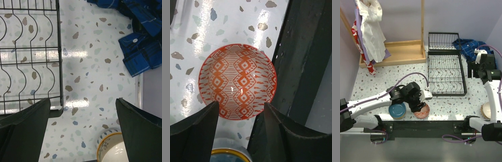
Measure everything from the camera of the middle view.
camera-nearest of the point at column 329, row 117 and the black strip seen at column 303, row 50	black strip seen at column 303, row 50
closer to viewer the point at column 277, row 121 vs the point at column 322, row 18	point at column 277, row 121
distance from camera to the point at column 269, row 79 (cm)	21.7
the point at column 269, row 79 / the black strip seen at column 303, row 50 distance (cm)	10.3
closer to camera (the point at column 180, row 148 vs the red-orange patterned bowl seen at column 238, row 81)	point at column 180, row 148
camera-to-point at column 222, row 140 distance (cm)	22.6
